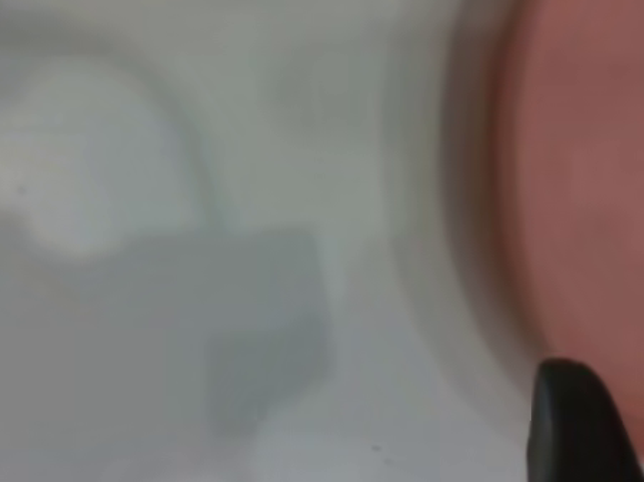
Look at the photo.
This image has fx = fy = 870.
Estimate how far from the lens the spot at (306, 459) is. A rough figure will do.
Somewhere near 22 centimetres.
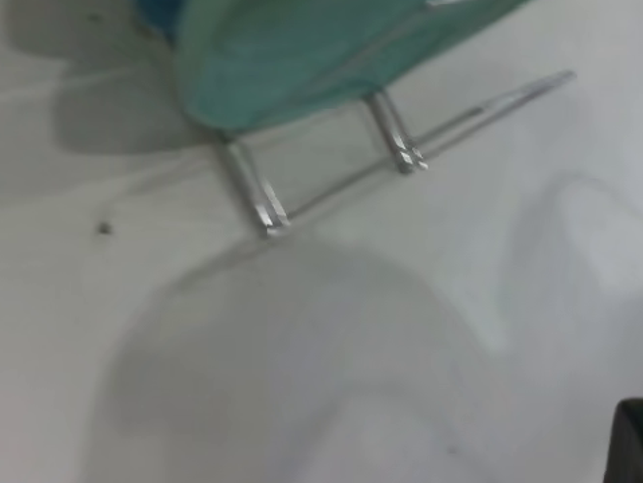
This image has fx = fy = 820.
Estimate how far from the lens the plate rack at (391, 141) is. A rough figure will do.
Somewhere near 37 centimetres.
